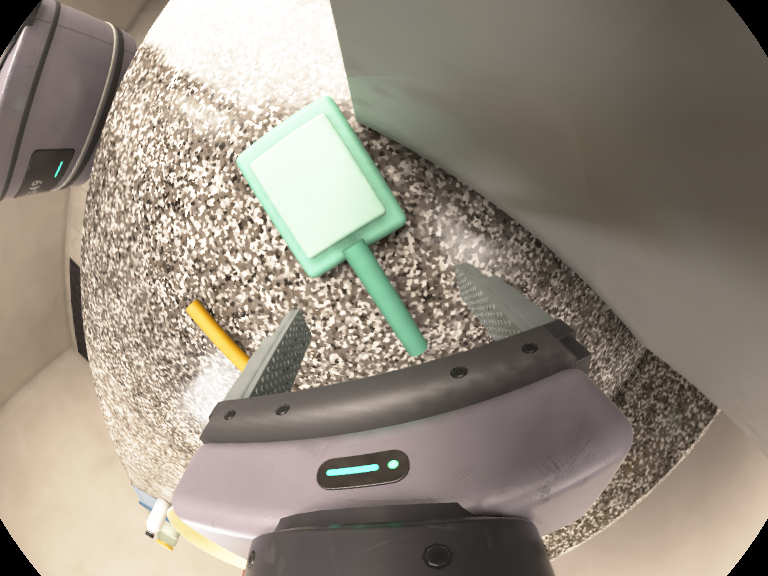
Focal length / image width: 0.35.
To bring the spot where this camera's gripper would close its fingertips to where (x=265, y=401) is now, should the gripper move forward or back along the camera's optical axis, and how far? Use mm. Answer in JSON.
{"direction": "back", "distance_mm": 112}

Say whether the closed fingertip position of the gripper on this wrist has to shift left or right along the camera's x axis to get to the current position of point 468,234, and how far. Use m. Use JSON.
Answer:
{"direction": "right", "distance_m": 0.084}

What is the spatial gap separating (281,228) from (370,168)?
93 millimetres

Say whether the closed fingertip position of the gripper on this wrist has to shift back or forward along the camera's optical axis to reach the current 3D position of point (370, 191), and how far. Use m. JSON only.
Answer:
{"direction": "forward", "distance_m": 0.025}

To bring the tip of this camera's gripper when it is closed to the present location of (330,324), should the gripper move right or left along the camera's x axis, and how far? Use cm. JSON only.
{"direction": "left", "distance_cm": 5.3}

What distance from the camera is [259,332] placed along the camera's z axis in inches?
10.77

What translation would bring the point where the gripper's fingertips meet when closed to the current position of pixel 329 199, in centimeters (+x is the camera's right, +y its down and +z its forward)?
(-4.2, -8.3, 2.5)

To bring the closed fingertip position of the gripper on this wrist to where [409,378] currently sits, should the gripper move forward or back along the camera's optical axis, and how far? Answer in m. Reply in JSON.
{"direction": "back", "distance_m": 0.116}

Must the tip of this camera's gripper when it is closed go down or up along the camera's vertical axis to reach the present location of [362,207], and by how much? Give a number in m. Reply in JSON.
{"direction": "up", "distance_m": 0.076}

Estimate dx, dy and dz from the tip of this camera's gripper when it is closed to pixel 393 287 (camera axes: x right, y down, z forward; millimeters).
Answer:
(11, -11, 55)

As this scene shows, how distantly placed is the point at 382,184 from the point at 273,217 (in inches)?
3.91

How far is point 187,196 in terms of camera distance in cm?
21.9

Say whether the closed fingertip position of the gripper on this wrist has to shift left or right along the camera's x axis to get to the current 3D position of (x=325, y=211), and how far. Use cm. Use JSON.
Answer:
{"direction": "left", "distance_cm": 4.6}

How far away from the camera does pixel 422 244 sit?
0.818 ft

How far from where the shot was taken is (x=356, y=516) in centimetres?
3.1

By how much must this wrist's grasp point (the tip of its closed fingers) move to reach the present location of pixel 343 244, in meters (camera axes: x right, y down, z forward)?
(-0.033, -0.048, 0.045)

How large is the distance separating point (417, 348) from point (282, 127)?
0.772 ft

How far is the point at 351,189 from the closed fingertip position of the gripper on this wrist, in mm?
96

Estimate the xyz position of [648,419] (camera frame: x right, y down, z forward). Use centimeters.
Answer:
(45.7, 22.7, 26.4)

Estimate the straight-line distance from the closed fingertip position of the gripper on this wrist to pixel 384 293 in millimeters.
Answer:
46
